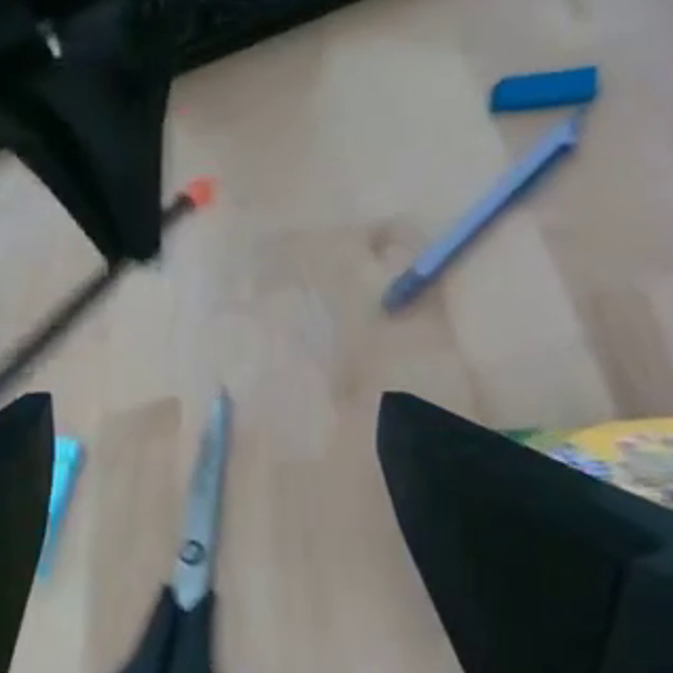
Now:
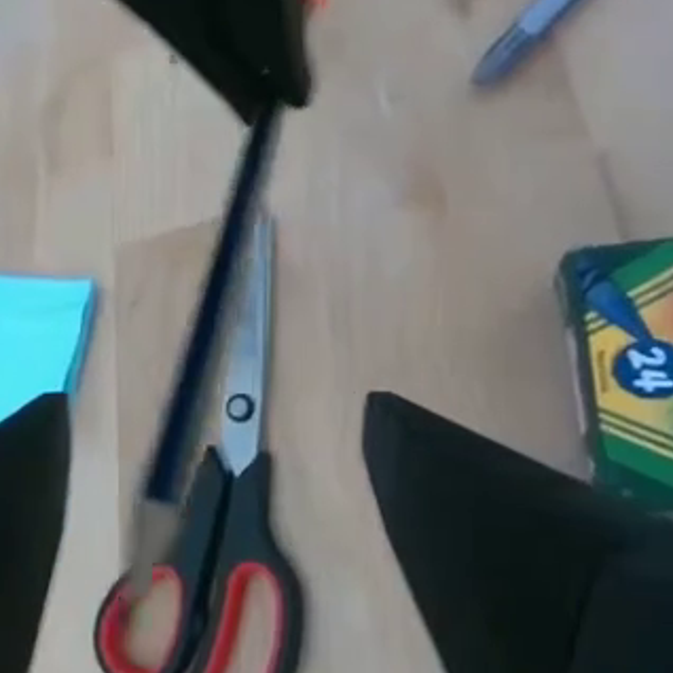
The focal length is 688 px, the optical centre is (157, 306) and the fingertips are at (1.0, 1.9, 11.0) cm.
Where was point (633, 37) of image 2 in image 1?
[493, 284]
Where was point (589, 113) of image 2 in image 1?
[462, 338]
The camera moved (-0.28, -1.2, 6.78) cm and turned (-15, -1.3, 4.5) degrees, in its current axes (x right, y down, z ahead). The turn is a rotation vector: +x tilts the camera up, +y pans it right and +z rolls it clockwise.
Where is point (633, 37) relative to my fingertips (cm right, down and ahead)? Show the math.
In image 1: (493, 284)
Lens distortion: small
Corrected for the turn = (493, 284) rotated by (15, 1.3, -4.5) degrees = (520, 67)
Shift in x = 520 - 633 = -113 px
Pixels from centre = 520 - 157 = 363 px
Depth = (focal length × move right - pixels from centre × move ahead) / shift = (688 × (-0.28) - 363 × 6.78) / (-113) = (-192.64 - 2461.14) / (-113) = -2653.78 / (-113) = 23.5 cm
Right of the camera ≈ 16.5 cm
Down from the camera ≈ -9.4 cm
From the fingertips = (right, down, depth) - fingertips = (16.5, -9.4, 23.5) - (1.0, 1.9, 11.0) = (15.5, -11.3, 12.5) cm
If I closed now, would that point be between the fingertips? no
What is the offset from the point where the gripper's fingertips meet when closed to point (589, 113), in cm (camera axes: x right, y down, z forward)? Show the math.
In image 1: (462, 338)
Lens distortion: small
Corrected for the turn = (462, 338) rotated by (15, 1.3, -4.5) degrees = (484, 129)
Shift in x = 484 - 589 = -105 px
Pixels from centre = 484 - 157 = 327 px
Depth = (focal length × move right - pixels from centre × move ahead) / shift = (688 × (-0.28) - 327 × 6.78) / (-105) = (-192.64 - 2217.06) / (-105) = -2409.7 / (-105) = 22.9 cm
Right of the camera ≈ 14.5 cm
Down from the camera ≈ -6.6 cm
From the fingertips = (right, down, depth) - fingertips = (14.5, -6.6, 22.9) - (1.0, 1.9, 11.0) = (13.5, -8.5, 11.9) cm
If I closed now, would that point be between the fingertips? no
